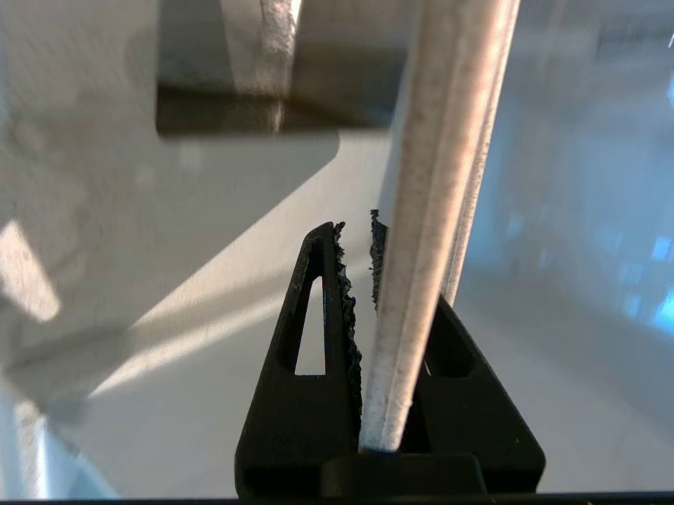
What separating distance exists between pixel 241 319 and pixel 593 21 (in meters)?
0.580

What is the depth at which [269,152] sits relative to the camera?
1.380 ft

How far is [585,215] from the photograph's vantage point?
0.654 metres

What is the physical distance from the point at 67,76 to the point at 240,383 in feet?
0.864

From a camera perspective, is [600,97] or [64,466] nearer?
[64,466]

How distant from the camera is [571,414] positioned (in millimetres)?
447

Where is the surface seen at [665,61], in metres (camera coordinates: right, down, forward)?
(0.402, -0.235, 0.570)

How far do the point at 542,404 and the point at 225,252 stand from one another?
344 millimetres

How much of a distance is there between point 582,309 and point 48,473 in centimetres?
67.7

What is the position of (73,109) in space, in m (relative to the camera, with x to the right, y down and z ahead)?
(-0.163, -0.088, 0.268)

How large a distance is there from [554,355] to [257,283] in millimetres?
357

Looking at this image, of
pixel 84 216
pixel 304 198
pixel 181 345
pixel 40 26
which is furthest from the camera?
pixel 304 198

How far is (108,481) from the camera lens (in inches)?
11.04

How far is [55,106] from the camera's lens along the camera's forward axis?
10.23 inches

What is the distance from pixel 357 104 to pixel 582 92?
1.000 feet

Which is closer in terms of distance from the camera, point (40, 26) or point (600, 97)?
point (40, 26)

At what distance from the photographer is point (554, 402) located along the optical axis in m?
0.457

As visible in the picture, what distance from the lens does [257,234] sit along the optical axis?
44.6 centimetres

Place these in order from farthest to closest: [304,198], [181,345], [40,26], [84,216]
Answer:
1. [304,198]
2. [181,345]
3. [84,216]
4. [40,26]

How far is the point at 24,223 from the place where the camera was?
26.7 centimetres

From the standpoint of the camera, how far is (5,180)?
0.251 metres

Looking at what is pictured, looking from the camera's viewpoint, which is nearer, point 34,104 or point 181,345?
point 34,104

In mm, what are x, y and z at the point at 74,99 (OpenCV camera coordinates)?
(-161, -94, 267)
